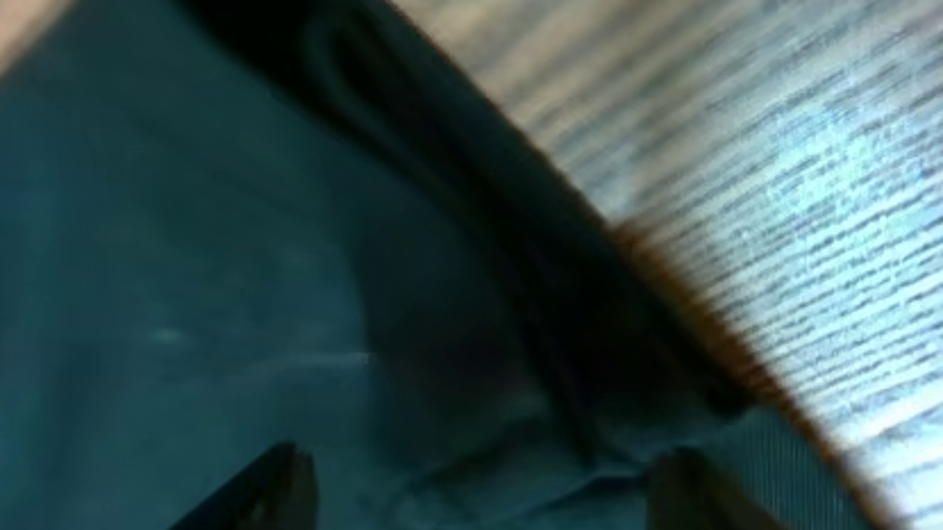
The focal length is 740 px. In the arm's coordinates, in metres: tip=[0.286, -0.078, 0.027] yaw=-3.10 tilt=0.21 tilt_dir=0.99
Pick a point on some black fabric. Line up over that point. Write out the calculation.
Black fabric: pixel (255, 251)
Where the gripper would land: (504, 316)
Offset right in the picture: about -0.043 m
Offset up in the picture: about 0.008 m
Picture right, in the arm's axes = (cos(yaw), sin(yaw)) = (cos(-3.10), sin(-3.10)) = (-0.999, -0.042)
Picture up, in the arm's axes = (-sin(yaw), cos(yaw)) = (0.042, -0.999)
Move = offset right * picture right + offset up * picture up = -0.043 * (-0.999, -0.042) + 0.008 * (0.042, -0.999) = (0.043, -0.006) m
New position = tip + move = (0.286, -0.078) + (0.043, -0.006) = (0.329, -0.084) m
Distance to move = sqrt(0.043^2 + (-0.006)^2) = 0.043 m
Already lined up (within 0.02 m)? 0.043 >= 0.02, so no
